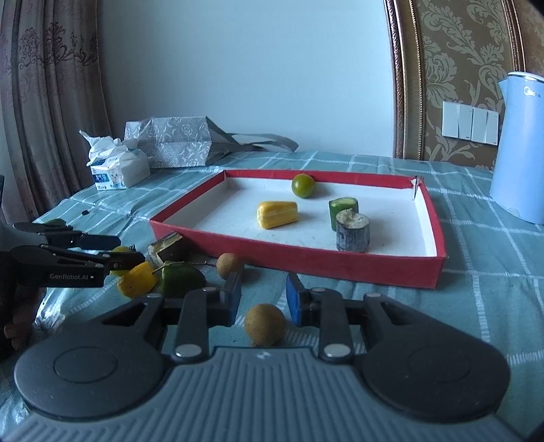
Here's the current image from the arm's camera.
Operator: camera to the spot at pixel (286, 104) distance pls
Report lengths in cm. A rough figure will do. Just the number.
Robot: 71
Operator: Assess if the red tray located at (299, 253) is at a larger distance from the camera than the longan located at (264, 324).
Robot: yes
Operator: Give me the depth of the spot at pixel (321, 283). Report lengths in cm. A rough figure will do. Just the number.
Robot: 21
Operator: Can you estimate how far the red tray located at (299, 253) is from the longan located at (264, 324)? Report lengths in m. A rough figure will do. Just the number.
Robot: 0.07
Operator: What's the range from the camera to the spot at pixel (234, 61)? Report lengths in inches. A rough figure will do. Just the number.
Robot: 28
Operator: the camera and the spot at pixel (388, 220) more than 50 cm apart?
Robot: no
